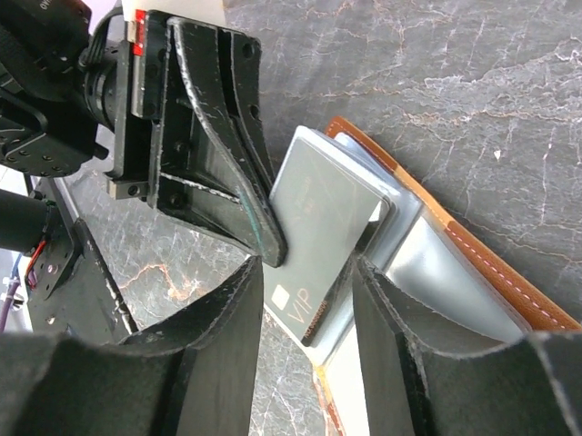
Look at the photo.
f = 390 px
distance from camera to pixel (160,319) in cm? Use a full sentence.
The camera's distance to pixel (160,319) comes out to 29.5 centimetres.

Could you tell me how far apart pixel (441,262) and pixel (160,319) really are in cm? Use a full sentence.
The real-world distance between pixel (441,262) and pixel (160,319) is approximately 22.8 centimetres.

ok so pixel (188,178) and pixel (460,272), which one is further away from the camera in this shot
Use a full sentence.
Between pixel (460,272) and pixel (188,178), the one that lies farther from the camera is pixel (188,178).

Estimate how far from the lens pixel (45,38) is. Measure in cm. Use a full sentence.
The depth of pixel (45,38) is 21.9 centimetres.

